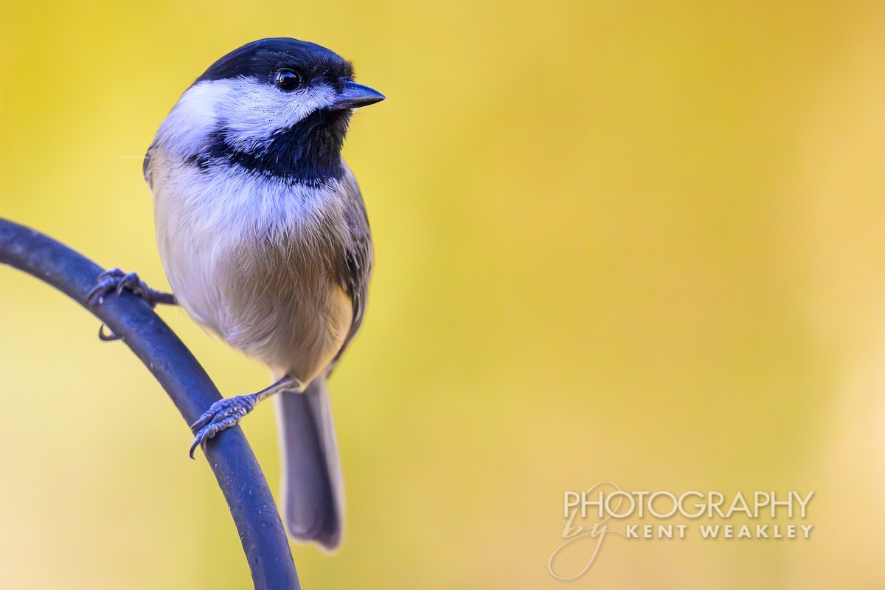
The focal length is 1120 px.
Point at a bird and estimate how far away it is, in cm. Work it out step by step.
Pixel: (266, 246)
Edge pixels: (245, 44), (298, 540)
Apparent size = sqrt((298 - 245)^2 + (540 - 44)^2) = 499 px
Actual size: about 10.4 cm
Depth = focal length * actual size / apparent size = 1120 * 10.4 / 499 = 23.3 cm
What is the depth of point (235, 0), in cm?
34.2
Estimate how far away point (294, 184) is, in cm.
23.2
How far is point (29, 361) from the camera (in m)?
0.336
